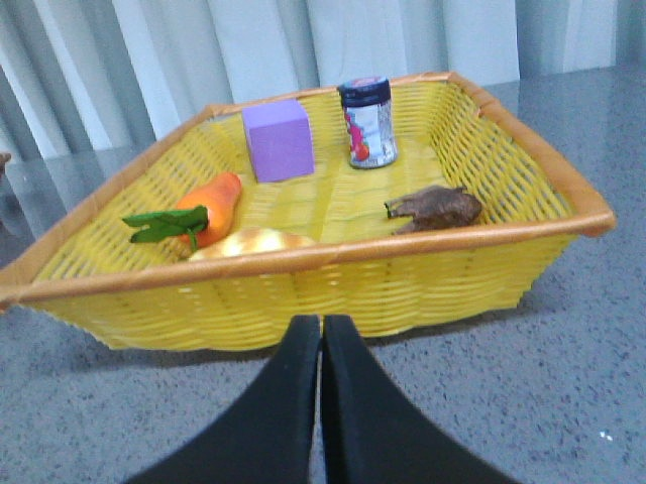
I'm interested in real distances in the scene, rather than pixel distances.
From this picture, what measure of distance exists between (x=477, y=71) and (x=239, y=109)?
35.6cm

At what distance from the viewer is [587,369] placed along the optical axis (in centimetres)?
23.0

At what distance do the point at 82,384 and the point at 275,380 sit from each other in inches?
9.60

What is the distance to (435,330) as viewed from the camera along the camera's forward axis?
10.66 inches

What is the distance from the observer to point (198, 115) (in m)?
0.523

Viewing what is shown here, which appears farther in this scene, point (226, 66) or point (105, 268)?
point (226, 66)

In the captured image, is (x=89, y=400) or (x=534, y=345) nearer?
(x=534, y=345)

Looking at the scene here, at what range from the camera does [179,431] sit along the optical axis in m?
0.241

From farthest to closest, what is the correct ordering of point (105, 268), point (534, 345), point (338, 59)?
1. point (338, 59)
2. point (105, 268)
3. point (534, 345)

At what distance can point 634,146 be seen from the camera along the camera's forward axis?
442mm

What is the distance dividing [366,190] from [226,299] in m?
0.234

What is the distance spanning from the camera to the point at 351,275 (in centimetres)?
22.2

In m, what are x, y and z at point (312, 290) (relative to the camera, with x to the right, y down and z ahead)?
(-0.003, 0.028, 0.229)

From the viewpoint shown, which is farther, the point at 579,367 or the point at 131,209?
the point at 131,209

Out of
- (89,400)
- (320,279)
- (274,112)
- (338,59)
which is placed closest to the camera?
(320,279)

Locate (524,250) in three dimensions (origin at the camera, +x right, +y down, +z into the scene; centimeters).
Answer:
(9.0, 0.9, 22.0)

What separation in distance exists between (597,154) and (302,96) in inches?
11.62

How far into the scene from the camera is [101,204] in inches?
12.86

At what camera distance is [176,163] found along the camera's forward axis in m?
0.431

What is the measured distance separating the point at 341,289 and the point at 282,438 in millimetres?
166

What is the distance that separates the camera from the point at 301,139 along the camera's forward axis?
474mm

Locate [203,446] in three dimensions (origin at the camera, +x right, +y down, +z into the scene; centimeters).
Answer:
(-1.5, 2.7, 6.3)

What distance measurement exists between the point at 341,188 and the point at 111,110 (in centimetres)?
47.7
